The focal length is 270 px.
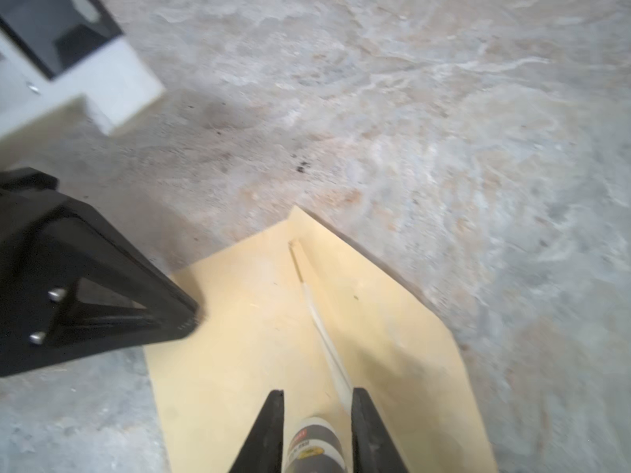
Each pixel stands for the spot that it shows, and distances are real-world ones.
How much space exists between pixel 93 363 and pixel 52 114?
4.96 inches

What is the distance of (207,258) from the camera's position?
175 mm

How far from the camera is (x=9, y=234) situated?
86mm

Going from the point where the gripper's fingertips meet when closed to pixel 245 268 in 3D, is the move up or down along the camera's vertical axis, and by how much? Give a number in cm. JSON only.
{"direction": "up", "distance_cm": 3.6}

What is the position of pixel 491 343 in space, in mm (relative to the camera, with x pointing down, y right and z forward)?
(61, 106, 158)

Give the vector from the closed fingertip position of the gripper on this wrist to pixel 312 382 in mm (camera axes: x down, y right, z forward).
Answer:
(20, 1, 53)

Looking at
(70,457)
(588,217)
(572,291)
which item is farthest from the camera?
(588,217)

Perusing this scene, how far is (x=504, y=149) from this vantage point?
22.1cm

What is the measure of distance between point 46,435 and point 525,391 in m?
0.265

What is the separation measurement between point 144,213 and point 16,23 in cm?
11.8

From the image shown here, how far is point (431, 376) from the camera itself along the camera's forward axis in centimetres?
14.5

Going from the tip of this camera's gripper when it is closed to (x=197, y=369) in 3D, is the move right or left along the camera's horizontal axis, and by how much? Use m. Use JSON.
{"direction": "left", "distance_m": 0.065}

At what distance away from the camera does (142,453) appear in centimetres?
13.0

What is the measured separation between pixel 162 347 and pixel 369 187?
6.67 inches

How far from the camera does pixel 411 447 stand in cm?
13.1

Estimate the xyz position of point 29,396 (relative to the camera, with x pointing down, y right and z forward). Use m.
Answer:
(0.084, -0.161, 0.141)

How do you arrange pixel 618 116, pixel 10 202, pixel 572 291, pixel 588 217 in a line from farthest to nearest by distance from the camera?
pixel 618 116 > pixel 588 217 > pixel 572 291 > pixel 10 202

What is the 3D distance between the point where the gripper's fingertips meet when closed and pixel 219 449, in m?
0.078

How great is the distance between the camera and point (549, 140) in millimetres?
226

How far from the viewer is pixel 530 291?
0.564 feet

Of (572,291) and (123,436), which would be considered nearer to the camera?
(123,436)

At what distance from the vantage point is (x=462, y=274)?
0.176 meters

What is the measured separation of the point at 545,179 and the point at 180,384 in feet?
0.940

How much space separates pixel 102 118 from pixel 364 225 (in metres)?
0.149

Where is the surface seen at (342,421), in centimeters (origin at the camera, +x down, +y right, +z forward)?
(9.3, 1.5, 13.6)

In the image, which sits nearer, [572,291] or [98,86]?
[98,86]

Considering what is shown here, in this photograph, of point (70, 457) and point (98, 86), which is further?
point (70, 457)
